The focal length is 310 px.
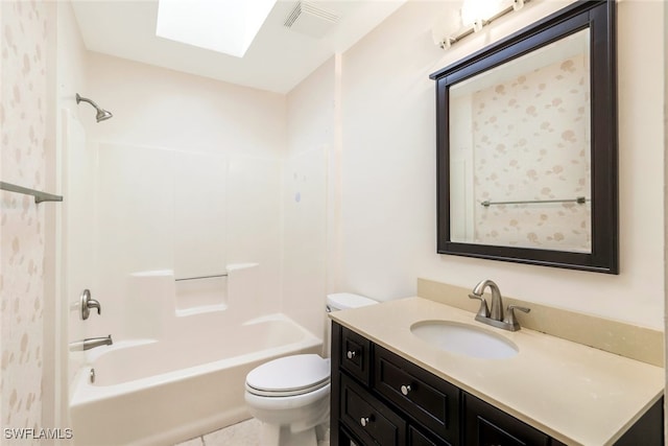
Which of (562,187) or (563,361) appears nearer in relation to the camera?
(563,361)

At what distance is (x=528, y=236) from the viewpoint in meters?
1.18

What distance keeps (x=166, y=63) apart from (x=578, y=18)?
259 cm

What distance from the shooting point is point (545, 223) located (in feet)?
3.73

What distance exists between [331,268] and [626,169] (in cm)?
165

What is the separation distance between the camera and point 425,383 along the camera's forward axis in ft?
2.99

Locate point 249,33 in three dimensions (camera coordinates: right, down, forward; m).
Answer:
(-0.56, -1.27, 2.10)

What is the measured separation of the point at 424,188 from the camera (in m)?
1.58

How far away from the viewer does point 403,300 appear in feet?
5.05

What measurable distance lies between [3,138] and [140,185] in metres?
1.59

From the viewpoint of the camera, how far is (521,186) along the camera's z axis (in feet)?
3.97

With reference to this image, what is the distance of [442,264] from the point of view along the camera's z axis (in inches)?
58.8

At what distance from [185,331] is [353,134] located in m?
2.01

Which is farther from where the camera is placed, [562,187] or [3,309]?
[562,187]

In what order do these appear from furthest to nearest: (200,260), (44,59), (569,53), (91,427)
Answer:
(200,260) → (91,427) → (44,59) → (569,53)

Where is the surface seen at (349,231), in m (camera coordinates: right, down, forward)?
(0.10, 0.06, 2.12)

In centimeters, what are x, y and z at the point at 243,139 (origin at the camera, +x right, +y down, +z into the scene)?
(-82, -76, 284)

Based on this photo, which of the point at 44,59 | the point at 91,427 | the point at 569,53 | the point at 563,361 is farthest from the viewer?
the point at 91,427

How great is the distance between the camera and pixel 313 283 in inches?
95.3

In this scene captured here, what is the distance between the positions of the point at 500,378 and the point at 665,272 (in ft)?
1.96

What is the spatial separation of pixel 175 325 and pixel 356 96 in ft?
7.19

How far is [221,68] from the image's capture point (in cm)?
249

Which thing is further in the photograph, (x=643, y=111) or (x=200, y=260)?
(x=200, y=260)
